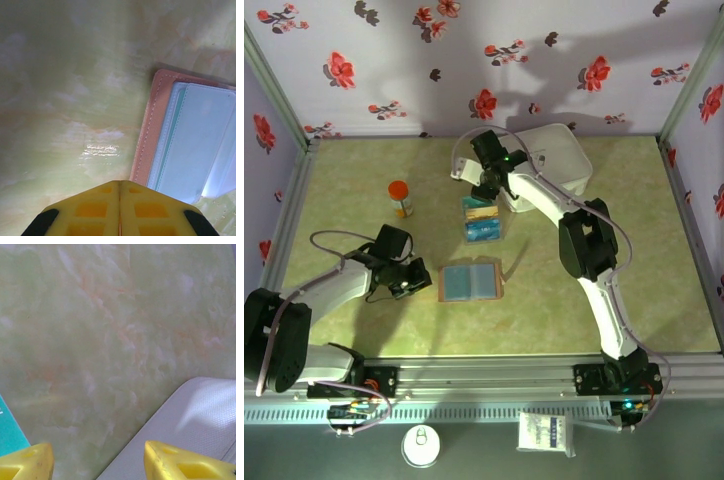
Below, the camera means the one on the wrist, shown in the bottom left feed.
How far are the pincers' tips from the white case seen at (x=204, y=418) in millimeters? 103 mm
